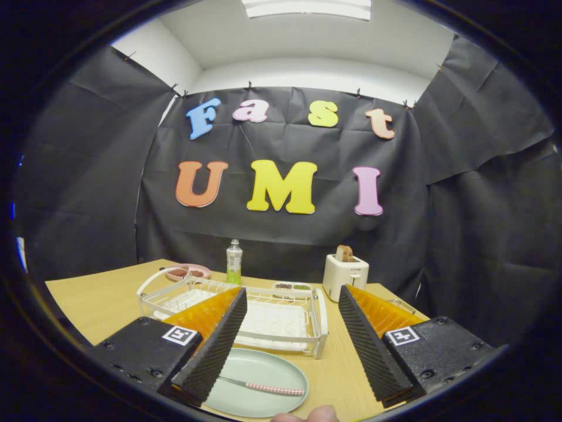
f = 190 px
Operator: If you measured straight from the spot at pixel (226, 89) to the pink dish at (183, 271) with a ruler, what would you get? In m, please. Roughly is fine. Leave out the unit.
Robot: 1.35
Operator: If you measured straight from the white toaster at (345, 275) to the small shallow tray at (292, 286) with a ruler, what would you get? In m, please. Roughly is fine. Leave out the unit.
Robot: 0.26
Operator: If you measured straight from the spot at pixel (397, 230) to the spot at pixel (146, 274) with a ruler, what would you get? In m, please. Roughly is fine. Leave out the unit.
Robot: 1.28
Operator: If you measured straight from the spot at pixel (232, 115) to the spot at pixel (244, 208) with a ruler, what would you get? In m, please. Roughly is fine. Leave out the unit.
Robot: 0.69
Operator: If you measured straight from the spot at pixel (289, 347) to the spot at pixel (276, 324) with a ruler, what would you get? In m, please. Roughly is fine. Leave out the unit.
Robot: 0.12
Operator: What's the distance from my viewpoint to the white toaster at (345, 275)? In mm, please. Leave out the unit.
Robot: 558
